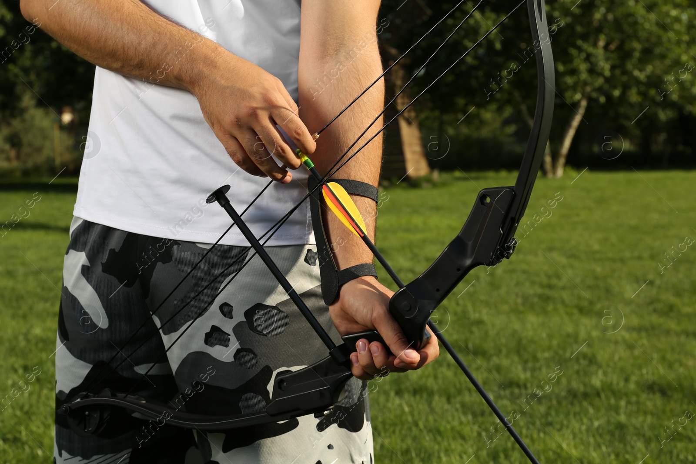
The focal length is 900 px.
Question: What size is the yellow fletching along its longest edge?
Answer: 7.0 cm

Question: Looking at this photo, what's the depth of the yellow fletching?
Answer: 101.6 cm

